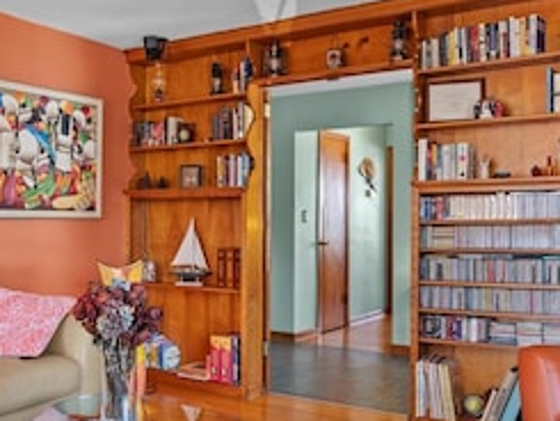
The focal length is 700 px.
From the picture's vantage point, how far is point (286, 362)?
555 cm

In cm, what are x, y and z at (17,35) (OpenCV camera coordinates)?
(-162, -107, 416)

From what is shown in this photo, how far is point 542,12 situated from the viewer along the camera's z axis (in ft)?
12.3

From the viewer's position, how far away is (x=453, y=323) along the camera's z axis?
384 cm

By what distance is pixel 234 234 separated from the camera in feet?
15.5

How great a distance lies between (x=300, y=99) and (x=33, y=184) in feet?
10.3

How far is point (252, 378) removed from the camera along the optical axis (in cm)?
450

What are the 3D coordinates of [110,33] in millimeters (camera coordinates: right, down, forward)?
(-1144, -1184, 4601)

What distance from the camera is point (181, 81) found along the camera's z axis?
4972mm

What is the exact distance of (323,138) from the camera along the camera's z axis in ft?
23.1

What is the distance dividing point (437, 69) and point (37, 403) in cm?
266

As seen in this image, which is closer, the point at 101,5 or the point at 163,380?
the point at 101,5

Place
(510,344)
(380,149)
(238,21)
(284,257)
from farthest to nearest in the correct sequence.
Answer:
(380,149) → (284,257) → (238,21) → (510,344)

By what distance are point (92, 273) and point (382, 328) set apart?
141 inches

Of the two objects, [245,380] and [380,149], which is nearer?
[245,380]

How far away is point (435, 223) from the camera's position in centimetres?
388

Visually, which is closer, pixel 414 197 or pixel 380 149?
pixel 414 197

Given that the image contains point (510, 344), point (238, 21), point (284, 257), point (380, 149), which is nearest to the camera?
point (510, 344)

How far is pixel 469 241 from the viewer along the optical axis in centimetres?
384

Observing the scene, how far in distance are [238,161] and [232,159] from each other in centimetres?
6

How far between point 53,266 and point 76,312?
7.75 ft

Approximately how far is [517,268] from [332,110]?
10.5ft

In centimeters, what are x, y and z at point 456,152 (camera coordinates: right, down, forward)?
(93, -31, 387)
